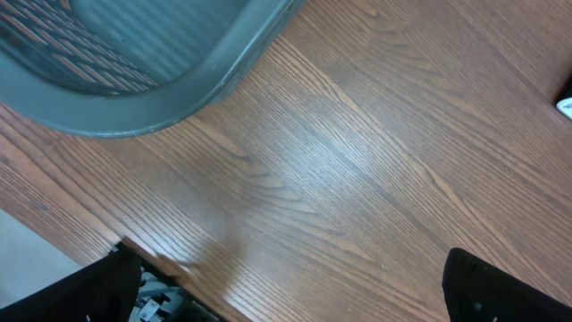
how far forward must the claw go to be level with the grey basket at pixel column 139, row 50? 34.3 cm
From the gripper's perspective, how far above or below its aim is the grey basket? 3.6 cm up
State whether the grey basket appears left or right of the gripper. Left
